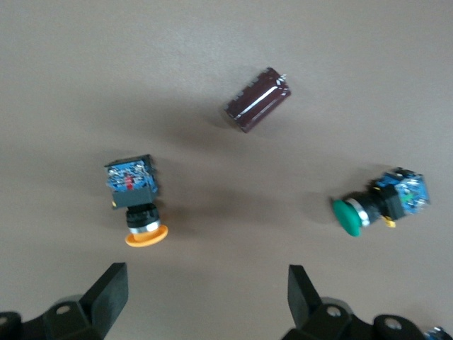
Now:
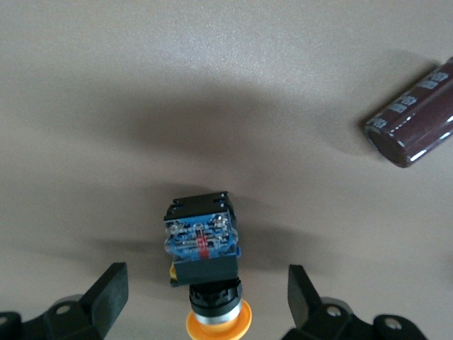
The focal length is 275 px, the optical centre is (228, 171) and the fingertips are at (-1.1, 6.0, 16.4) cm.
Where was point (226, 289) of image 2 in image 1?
[146, 210]
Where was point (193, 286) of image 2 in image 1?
[127, 211]
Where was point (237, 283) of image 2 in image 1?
[153, 208]
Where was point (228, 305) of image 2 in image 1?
[147, 220]
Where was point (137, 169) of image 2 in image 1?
[91, 140]
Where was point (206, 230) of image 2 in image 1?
[129, 172]
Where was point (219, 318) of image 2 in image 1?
[143, 228]
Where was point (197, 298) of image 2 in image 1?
[129, 217]
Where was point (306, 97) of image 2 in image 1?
[189, 94]
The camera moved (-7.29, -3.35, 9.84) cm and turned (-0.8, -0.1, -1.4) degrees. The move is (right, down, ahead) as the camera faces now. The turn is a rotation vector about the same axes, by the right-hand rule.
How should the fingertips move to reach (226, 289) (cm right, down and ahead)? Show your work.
Same point in image 1: (146, 210)
Lens distortion: small
With the camera's turn undone = (146, 210) rotated by (0.8, 0.1, 1.4) degrees = (146, 204)
Shift in y = 204 - 289 = -85 px
Pixels from centre = 204 - 171 = 33 px
Depth = (focal length · move down - pixels from centre · move ahead) / shift = (275 · (-3.35) - 33 · 9.84) / (-85) = (-921.25 - 324.72) / (-85) = -1245.97 / (-85) = 14.7 cm
Right of the camera = (x - centre x) · depth / focal length = (226 - 228) · 14.7 / 275 = -0.1 cm
Down from the camera = (y - centre y) · depth / focal length = (289 - 171) · 14.7 / 275 = 6.3 cm
From the fingertips = (right, down, depth) - fingertips = (-0.1, 6.3, 14.7) - (-1.1, 6.0, 16.4) = (1.0, 0.3, -1.7) cm
Between the fingers? yes
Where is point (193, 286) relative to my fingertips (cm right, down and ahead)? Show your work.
Same point in image 1: (127, 211)
Lens distortion: small
With the camera's turn undone = (127, 211) rotated by (0.8, 0.1, 1.4) degrees = (127, 205)
Shift in y = 205 - 286 = -81 px
Pixels from centre = 205 - 171 = 34 px
Depth = (focal length · move down - pixels from centre · move ahead) / shift = (275 · (-3.35) - 34 · 9.84) / (-81) = (-921.25 - 334.56) / (-81) = -1255.81 / (-81) = 15.5 cm
Right of the camera = (x - centre x) · depth / focal length = (193 - 228) · 15.5 / 275 = -2.0 cm
Down from the camera = (y - centre y) · depth / focal length = (286 - 171) · 15.5 / 275 = 6.5 cm
From the fingertips = (right, down, depth) - fingertips = (-2.0, 6.5, 15.5) - (-1.1, 6.0, 16.4) = (-0.9, 0.5, -0.9) cm
Between the fingers? yes
